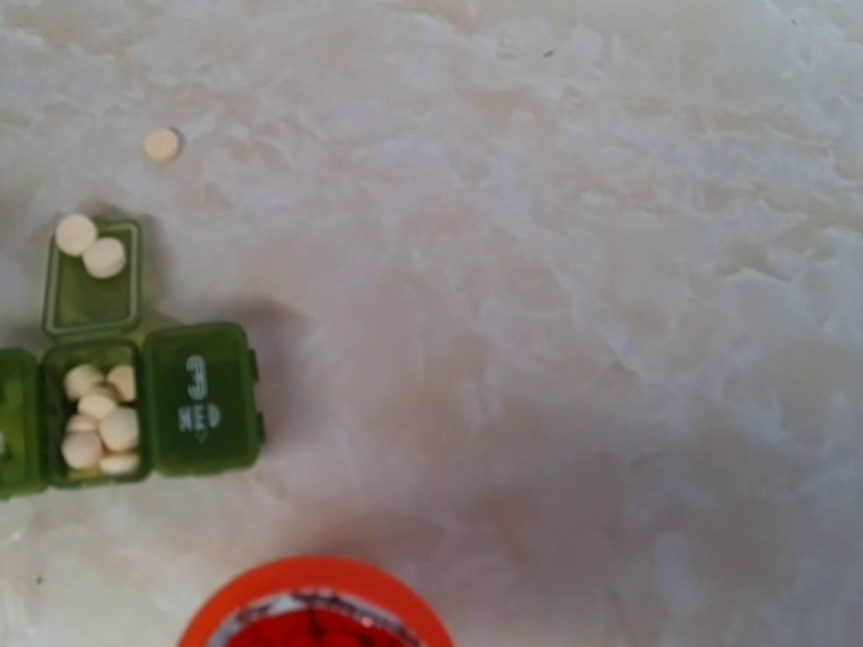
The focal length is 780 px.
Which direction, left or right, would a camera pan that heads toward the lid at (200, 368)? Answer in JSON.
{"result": "left"}
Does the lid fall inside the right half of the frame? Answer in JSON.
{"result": "no"}
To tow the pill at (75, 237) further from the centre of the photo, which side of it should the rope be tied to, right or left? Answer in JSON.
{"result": "left"}
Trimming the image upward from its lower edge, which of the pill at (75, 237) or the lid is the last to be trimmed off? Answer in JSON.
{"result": "the pill"}
